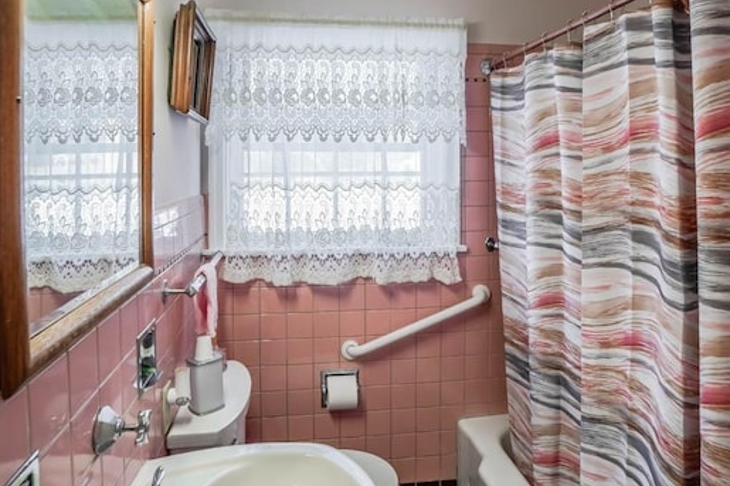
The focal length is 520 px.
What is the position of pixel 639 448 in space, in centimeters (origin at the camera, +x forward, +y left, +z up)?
(132, -71, -53)

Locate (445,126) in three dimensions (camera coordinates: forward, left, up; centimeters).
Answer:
(208, -33, 47)

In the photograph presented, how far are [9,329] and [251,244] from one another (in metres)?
1.47

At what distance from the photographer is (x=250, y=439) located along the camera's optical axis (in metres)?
2.19

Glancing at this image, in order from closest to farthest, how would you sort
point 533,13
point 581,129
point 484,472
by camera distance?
point 581,129 < point 484,472 < point 533,13

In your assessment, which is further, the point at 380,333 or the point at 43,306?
the point at 380,333

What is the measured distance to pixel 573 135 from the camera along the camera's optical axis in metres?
1.57

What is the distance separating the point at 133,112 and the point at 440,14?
4.78 ft

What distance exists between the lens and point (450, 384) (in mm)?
2250

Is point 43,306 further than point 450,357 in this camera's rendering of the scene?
No

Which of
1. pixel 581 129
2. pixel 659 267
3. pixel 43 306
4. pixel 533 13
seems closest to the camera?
pixel 43 306

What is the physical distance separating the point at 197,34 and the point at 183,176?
0.45m

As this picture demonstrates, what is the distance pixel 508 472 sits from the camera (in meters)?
1.80

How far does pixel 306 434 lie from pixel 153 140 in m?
1.42

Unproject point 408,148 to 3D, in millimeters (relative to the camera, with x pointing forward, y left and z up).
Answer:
(2082, -180, 387)

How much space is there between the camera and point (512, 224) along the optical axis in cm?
196

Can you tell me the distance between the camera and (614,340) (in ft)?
4.65

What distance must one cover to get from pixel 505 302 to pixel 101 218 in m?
1.53

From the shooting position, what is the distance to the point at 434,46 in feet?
6.72

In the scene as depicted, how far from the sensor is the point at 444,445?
228cm

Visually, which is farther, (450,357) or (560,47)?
(450,357)

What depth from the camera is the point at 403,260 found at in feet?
7.03

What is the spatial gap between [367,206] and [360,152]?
0.22 m
